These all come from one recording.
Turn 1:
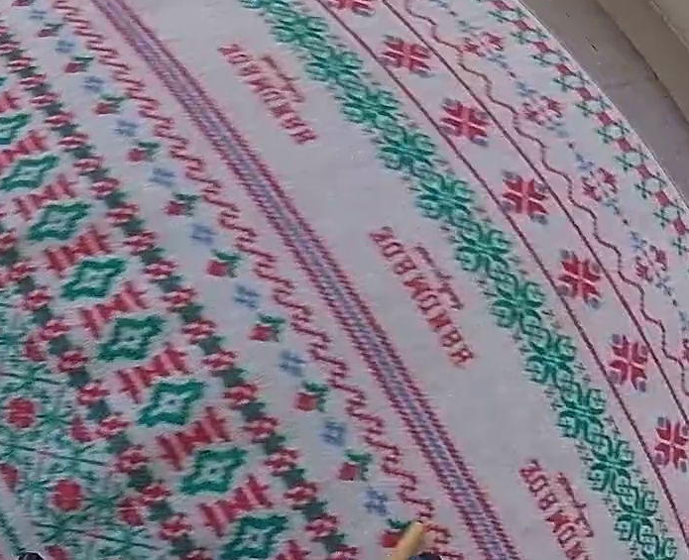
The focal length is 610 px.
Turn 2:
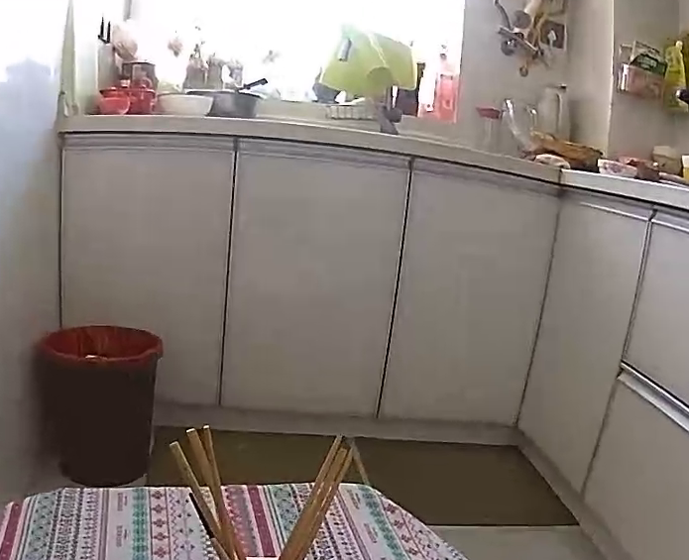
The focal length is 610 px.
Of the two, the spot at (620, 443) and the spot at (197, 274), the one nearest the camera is the spot at (620, 443).
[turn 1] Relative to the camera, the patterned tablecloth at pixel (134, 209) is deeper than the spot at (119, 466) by 2.3 cm.
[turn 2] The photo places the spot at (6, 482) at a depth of 95.3 cm.
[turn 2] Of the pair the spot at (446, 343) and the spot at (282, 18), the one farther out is the spot at (282, 18).
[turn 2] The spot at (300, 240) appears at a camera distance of 141.4 cm.
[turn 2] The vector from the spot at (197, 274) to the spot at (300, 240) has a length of 25.0 cm.
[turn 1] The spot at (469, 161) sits 17.7 cm from the camera.
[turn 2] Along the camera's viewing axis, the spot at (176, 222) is 135.5 cm out.
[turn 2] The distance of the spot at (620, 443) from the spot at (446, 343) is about 52.4 cm.
